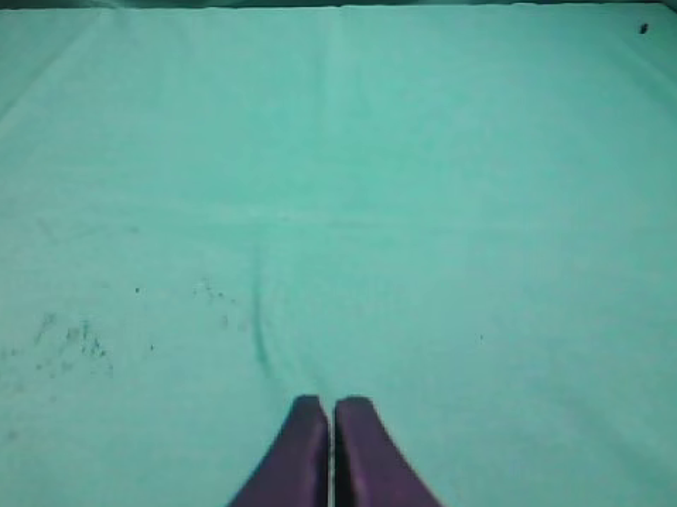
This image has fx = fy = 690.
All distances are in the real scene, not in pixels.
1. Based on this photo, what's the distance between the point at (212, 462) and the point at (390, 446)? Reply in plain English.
Around 0.199 metres.
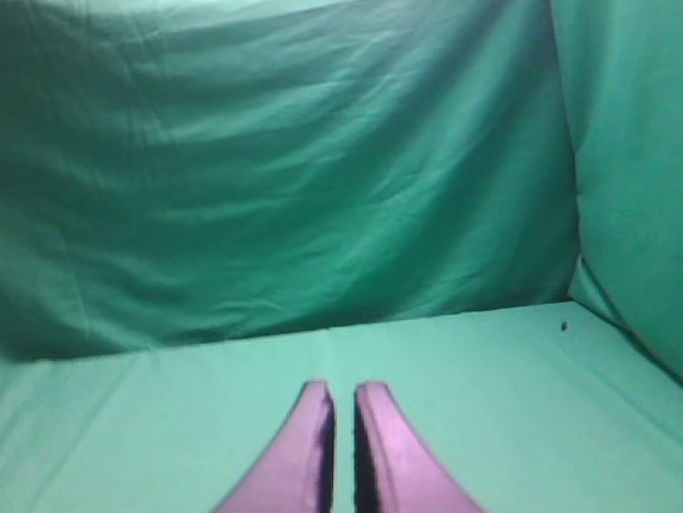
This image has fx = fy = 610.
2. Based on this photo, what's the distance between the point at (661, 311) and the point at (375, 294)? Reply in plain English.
Around 0.323 metres.
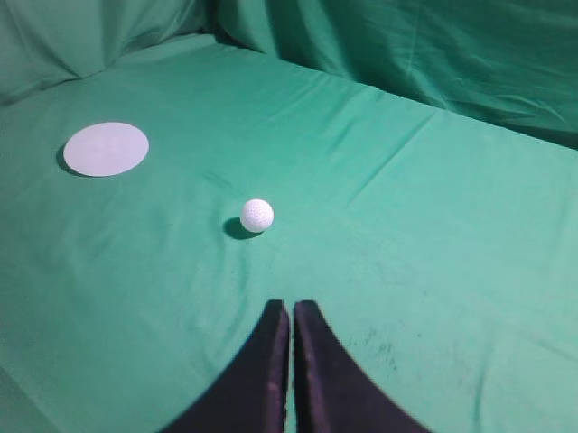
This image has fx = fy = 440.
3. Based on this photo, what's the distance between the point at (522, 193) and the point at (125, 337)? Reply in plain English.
Around 0.509 metres.
